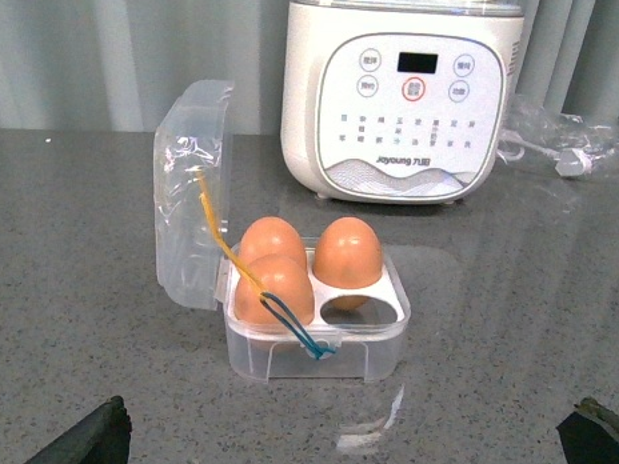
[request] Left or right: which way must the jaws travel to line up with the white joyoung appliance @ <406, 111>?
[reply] Right.
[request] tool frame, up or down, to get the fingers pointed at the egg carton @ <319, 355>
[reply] Down.
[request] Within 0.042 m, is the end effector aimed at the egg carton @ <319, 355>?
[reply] No.
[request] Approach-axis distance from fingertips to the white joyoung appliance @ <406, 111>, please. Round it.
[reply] Around 38 cm.
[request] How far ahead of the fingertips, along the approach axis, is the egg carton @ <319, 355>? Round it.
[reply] Around 14 cm.
